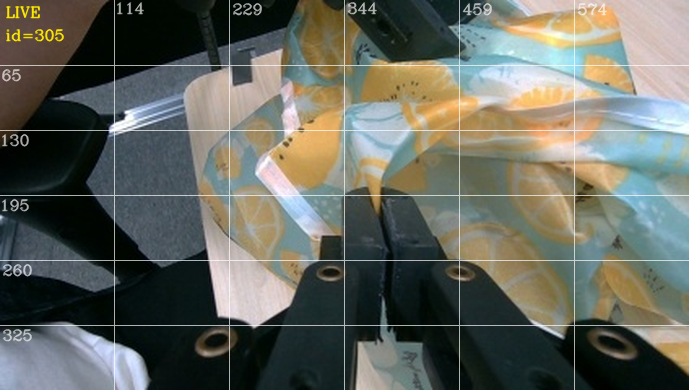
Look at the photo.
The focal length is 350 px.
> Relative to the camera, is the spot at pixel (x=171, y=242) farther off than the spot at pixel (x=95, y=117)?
yes
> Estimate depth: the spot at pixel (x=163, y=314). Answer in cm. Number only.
35.0
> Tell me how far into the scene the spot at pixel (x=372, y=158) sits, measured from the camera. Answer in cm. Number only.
10.9
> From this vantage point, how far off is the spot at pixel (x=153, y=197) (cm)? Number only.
109.8
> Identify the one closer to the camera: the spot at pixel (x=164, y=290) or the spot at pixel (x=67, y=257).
spot at pixel (x=164, y=290)
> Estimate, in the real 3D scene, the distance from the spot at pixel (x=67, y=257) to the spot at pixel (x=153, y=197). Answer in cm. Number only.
28.9
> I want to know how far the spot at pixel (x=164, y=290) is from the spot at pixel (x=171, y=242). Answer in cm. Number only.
72.6
